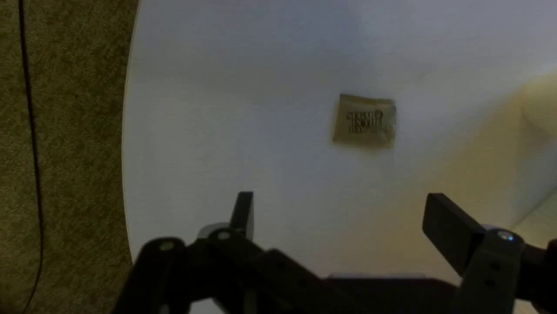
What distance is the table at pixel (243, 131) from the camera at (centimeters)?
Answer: 35 cm
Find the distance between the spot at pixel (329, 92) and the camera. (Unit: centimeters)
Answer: 33 cm
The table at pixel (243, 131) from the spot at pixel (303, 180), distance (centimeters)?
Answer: 9 cm
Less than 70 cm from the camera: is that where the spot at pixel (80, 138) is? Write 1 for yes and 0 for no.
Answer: 0
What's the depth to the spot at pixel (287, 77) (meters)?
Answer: 0.33 m
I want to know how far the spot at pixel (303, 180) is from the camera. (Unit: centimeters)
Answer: 36 cm
